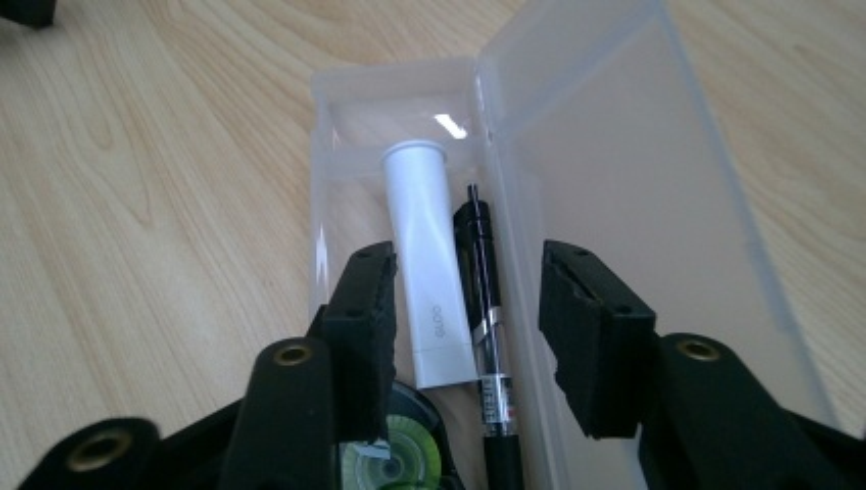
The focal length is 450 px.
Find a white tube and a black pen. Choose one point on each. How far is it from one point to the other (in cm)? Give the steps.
White tube: pixel (413, 160), depth ≈ 16.9 cm
Black pen: pixel (472, 227), depth ≈ 17.3 cm
Gap in the image plane ≈ 3.4 cm
Depth gap = 17.3 - 16.9 = 0.4 cm
Distance = √(gap in the image plane² + depth gap²) = √(3.4² + 0.4²) = 3.4 cm
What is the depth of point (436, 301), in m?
0.156
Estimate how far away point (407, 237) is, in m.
0.163
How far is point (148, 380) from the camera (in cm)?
16.3
